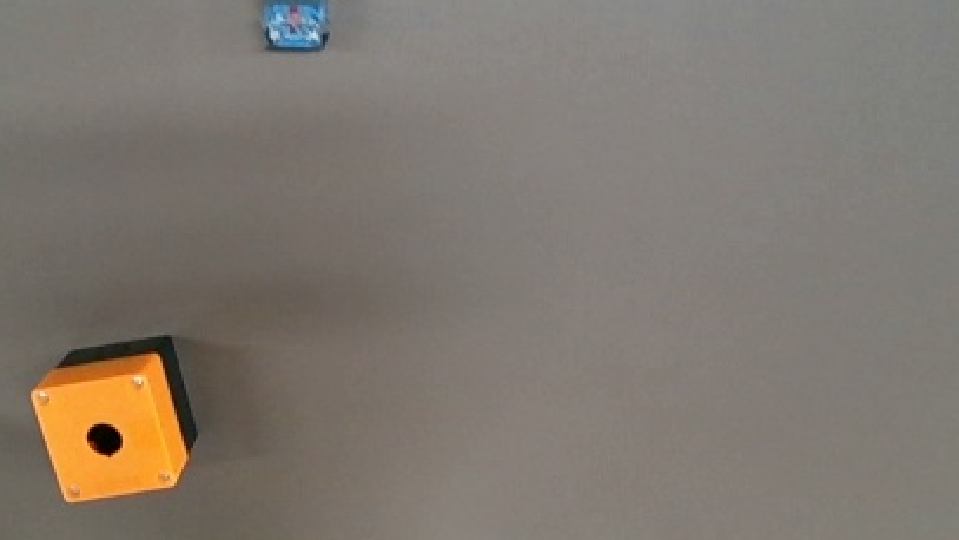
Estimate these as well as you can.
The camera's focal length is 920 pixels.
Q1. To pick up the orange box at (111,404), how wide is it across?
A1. About 8.6 centimetres

